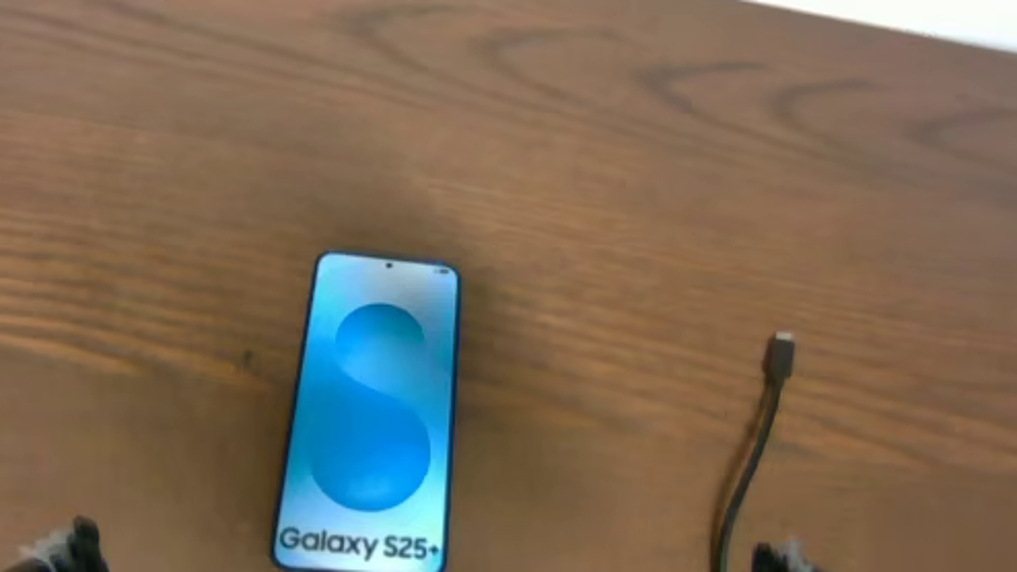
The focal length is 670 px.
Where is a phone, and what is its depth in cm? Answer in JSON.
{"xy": [367, 472], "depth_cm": 29.9}
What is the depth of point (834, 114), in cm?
45.4
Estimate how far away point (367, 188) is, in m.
0.372
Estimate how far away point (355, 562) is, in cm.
28.3
